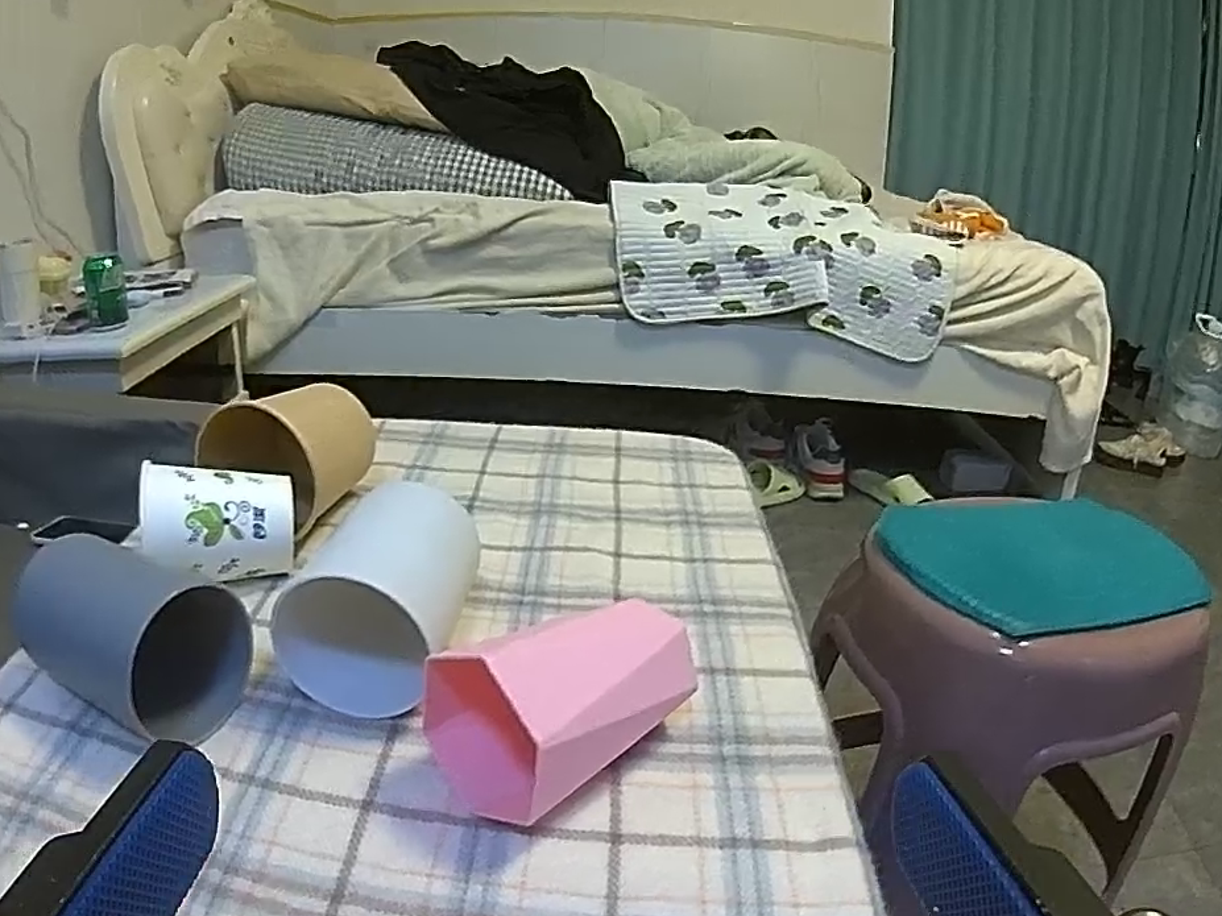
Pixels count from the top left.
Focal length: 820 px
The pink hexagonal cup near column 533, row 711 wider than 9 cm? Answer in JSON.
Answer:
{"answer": false}
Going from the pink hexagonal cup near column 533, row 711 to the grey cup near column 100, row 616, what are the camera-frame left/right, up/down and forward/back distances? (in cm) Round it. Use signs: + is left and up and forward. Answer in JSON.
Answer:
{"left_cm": 17, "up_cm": 2, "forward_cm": 2}
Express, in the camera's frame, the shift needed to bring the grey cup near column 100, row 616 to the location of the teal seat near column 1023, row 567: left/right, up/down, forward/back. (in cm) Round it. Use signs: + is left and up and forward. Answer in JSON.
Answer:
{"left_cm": -53, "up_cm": 0, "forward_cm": 26}
